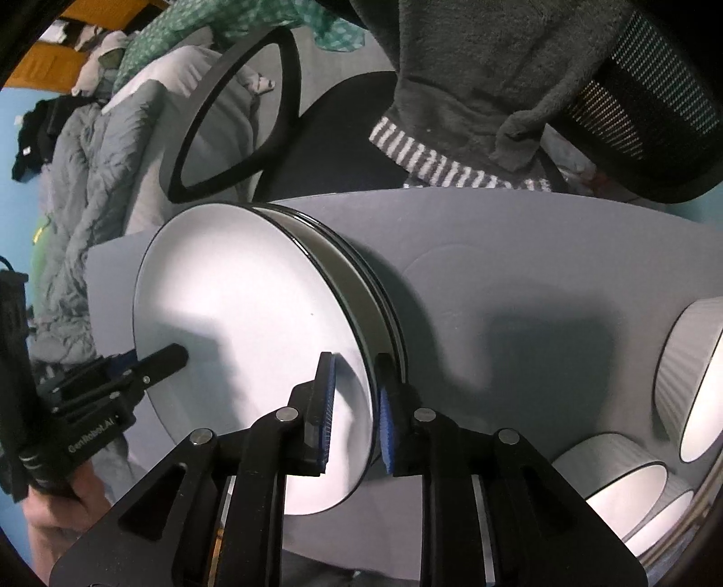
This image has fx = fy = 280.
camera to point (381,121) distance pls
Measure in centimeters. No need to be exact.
The camera is separated from point (381,121) by 32 centimeters.
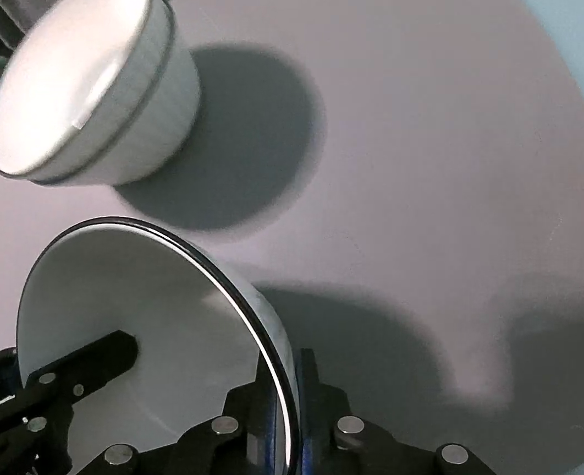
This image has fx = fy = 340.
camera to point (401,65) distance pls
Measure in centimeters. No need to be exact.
The camera is separated from point (401,65) by 15 centimeters.
